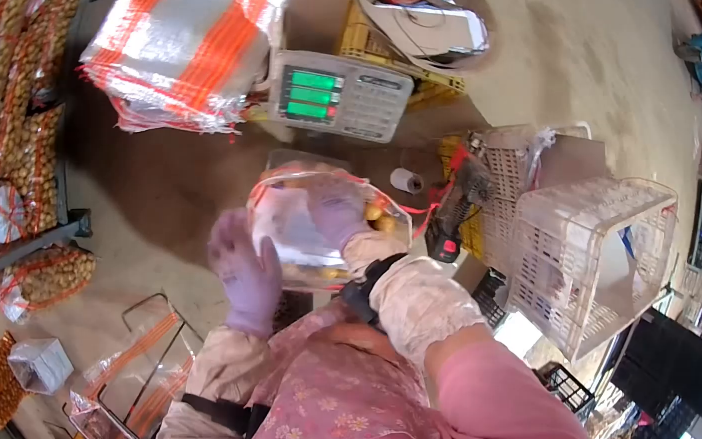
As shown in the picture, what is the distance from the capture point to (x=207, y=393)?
11.79 inches

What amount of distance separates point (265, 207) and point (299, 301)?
598 millimetres

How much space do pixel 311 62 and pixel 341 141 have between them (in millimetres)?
695

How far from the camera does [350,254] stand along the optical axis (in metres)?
0.455

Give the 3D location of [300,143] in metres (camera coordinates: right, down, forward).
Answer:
(-0.204, -0.308, 1.209)

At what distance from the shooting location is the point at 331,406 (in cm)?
26.1

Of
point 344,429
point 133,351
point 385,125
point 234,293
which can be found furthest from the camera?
point 133,351

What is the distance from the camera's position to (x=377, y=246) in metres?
0.439

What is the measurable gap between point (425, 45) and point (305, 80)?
1.102 feet

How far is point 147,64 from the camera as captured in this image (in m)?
0.486

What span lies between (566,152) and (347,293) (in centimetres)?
94.9

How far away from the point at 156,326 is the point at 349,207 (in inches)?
42.29

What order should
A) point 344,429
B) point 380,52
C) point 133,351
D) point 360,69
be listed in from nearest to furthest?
point 344,429
point 360,69
point 380,52
point 133,351

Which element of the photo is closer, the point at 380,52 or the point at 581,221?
the point at 581,221

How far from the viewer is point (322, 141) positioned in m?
1.183

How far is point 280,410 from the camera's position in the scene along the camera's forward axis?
273 mm

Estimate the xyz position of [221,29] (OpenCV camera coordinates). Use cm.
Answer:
(-28.3, -43.4, 54.8)

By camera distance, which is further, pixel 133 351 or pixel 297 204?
pixel 133 351

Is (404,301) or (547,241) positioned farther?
(547,241)

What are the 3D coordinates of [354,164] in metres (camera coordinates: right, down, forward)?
(0.013, -0.219, 1.204)

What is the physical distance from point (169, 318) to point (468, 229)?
1345 mm

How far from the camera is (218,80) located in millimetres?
550

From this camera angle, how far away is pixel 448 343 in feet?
0.964
